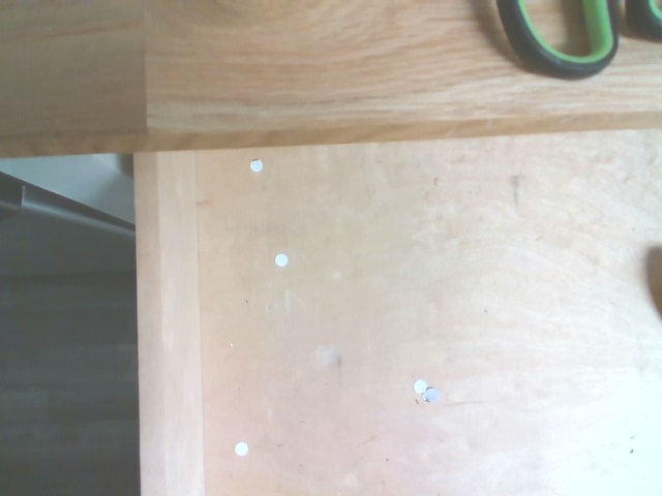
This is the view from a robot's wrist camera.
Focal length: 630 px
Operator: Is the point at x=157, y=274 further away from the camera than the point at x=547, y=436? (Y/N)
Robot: N.
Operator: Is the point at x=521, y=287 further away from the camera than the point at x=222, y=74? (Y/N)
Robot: Y.
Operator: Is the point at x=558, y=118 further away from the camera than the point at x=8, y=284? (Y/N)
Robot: N.
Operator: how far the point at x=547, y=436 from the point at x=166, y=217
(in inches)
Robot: Approx. 10.7 in.
